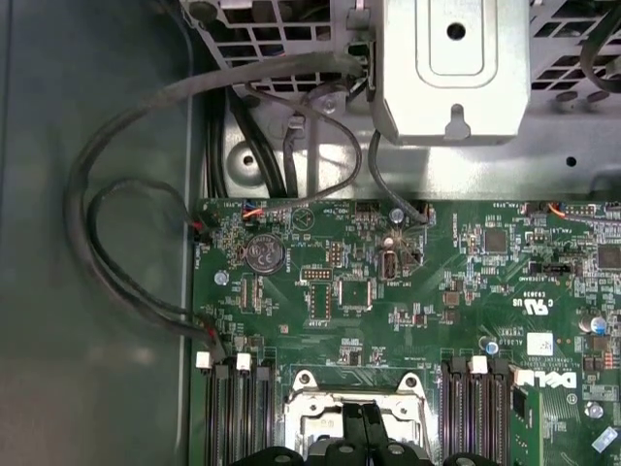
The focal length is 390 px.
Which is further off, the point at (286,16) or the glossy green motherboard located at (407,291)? glossy green motherboard located at (407,291)
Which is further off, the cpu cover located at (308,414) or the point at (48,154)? cpu cover located at (308,414)
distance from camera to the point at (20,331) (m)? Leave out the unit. 0.098
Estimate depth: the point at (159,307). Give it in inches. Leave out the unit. 5.7
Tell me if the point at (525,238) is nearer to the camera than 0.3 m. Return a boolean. True
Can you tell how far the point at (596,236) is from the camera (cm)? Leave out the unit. 20.0
